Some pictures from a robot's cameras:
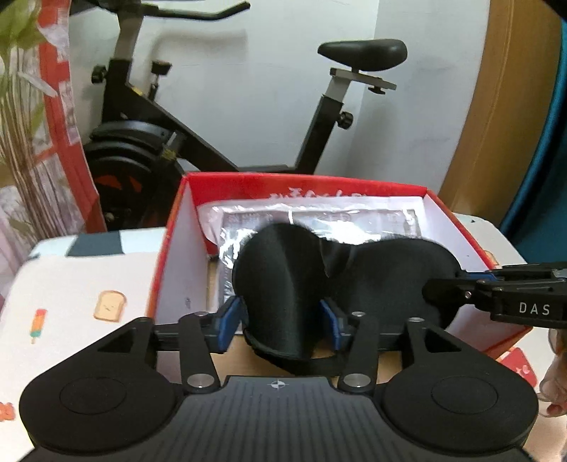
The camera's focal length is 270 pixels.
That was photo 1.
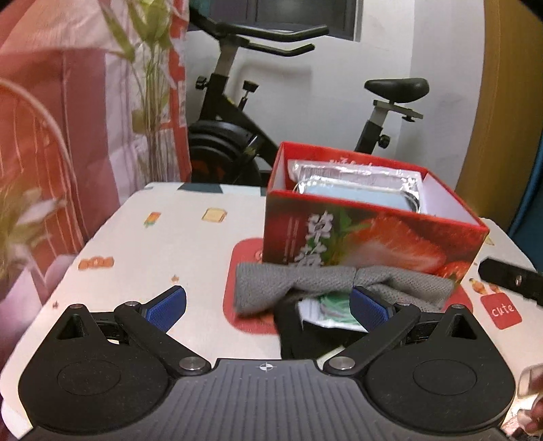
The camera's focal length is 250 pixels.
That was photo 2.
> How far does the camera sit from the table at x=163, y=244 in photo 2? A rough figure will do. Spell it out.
Thirty-seven centimetres
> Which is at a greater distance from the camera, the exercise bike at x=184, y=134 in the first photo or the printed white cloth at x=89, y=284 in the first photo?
The exercise bike
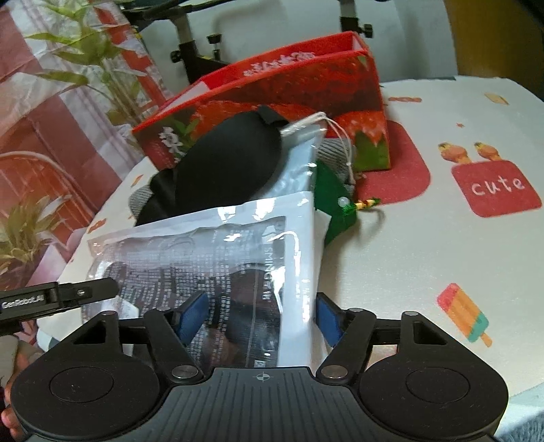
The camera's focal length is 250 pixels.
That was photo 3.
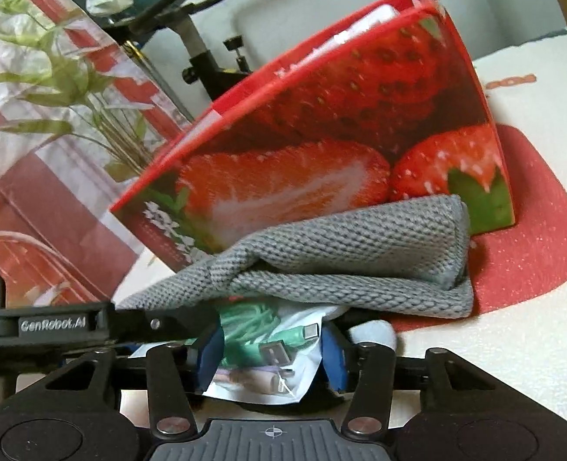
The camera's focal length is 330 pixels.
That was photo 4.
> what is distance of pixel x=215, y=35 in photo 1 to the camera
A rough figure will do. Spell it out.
Sixty-eight centimetres
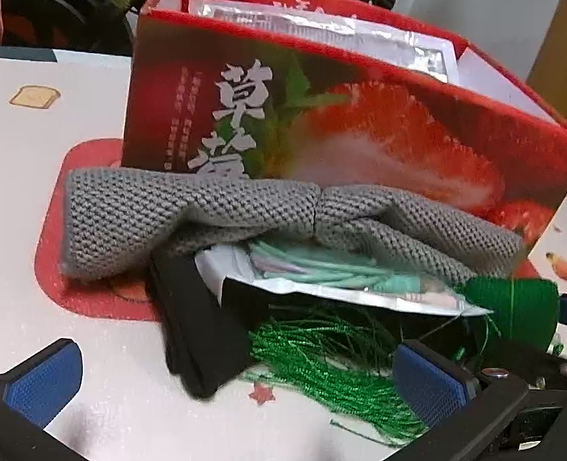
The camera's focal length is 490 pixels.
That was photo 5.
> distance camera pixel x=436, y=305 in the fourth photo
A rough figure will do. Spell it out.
Fourteen centimetres
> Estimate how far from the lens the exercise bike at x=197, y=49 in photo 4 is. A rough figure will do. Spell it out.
Seventy-nine centimetres
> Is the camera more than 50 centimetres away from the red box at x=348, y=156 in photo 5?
Nope
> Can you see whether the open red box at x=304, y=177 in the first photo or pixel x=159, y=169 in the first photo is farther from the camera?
Pixel x=159, y=169 in the first photo
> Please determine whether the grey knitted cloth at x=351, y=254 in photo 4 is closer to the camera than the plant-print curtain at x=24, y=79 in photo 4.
Yep
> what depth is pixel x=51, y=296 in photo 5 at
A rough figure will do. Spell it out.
Twenty-three centimetres
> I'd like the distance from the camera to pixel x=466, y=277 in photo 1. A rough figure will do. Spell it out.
Seventeen centimetres
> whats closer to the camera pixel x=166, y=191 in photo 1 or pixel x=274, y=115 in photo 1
Pixel x=166, y=191 in photo 1
